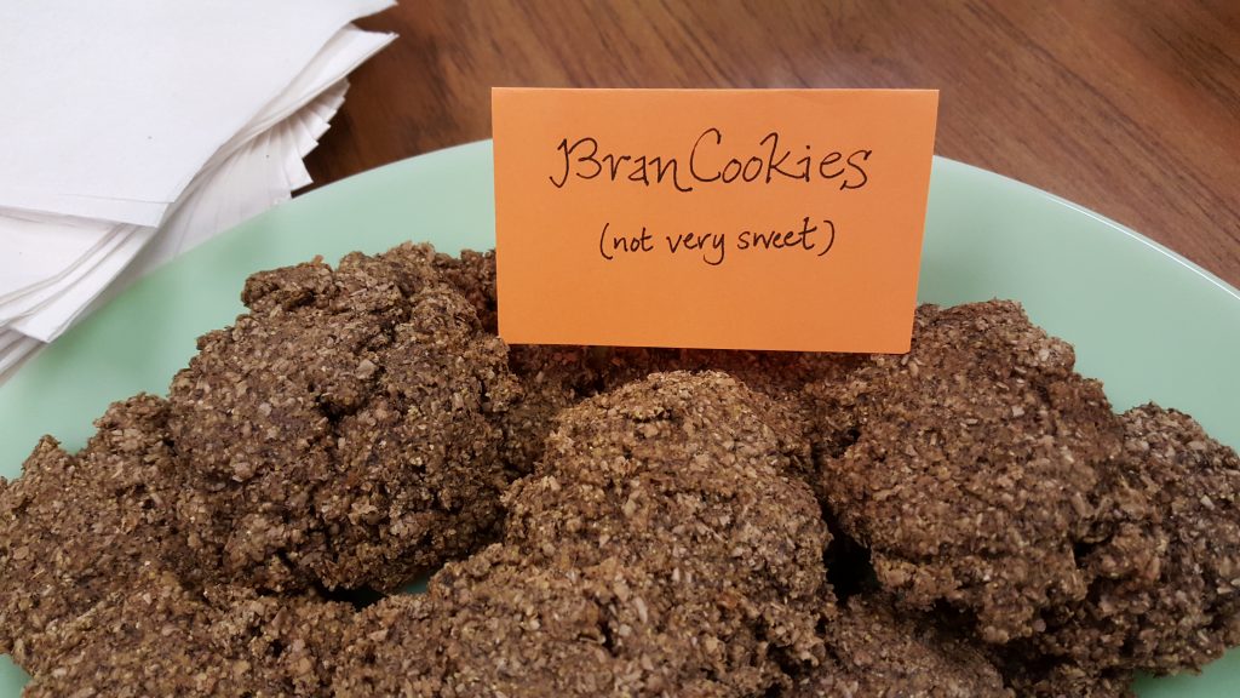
Quick one: depth of the orange card? Roughly is fine. Say it as you would aloud.
twenty-two centimetres

Quick one: depth of the spot at (773, 204)? Roughly is fine. Say it as you would aloud.
twenty-two centimetres

Quick one: depth of the spot at (630, 149)? Roughly is fine. Say it as you would aloud.
twenty-two centimetres

Quick one: depth of the spot at (621, 516)? Roughly is fine. Say it as you would aloud.
nineteen centimetres

Quick one: depth of the spot at (940, 453)? Roughly is fine. Say it as you would aloud.
twenty centimetres

How far from the orange card at pixel (711, 215) is the spot at (630, 149)? Roughly is fine. Say it as you would aloud.
two centimetres

Please determine how far apart the spot at (621, 516) and the spot at (773, 204) are. Roughly is fine. Say it as you would aloud.
seven centimetres

